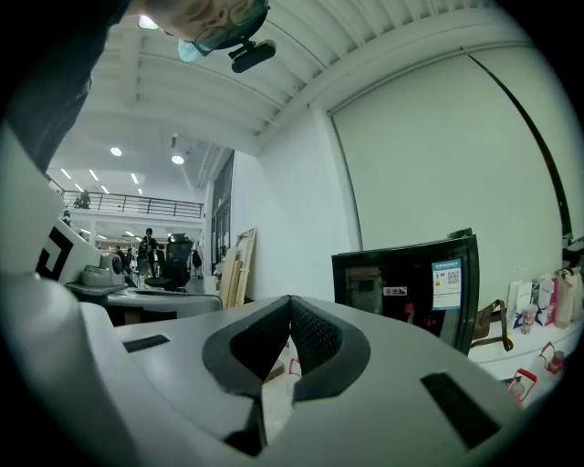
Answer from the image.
<question>How far is pixel column 387, row 123 from me, looking through this camera? (Unit: centimetres) Answer in JSON.</question>
<answer>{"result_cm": 82.0}</answer>
<question>the depth at pixel column 349, row 279? (Unit: centimetres) Answer in JSON.</question>
<answer>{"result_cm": 37.1}</answer>
<question>In three-dimensional space, how far apart are pixel column 387, row 123 and pixel column 319, row 262? (Unit: centimetres) Answer in JSON.</question>
<answer>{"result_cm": 128.6}</answer>
<question>Is pixel column 276, row 126 in excess of 63 centimetres from the lens? Answer in JSON.</question>
<answer>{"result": true}</answer>
<question>If I'm looking through this camera, how far away is pixel column 328, row 250? (Unit: centimetres) Answer in JSON.</question>
<answer>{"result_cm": 104.2}</answer>
<question>At what distance from the camera does pixel column 319, row 262 appear? (Unit: centimetres) Answer in JSON.</question>
<answer>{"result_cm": 109.2}</answer>
<question>I want to know how far pixel column 269, row 137 is from the camera. (Unit: centimetres) Answer in JSON.</question>
<answer>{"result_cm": 171.4}</answer>
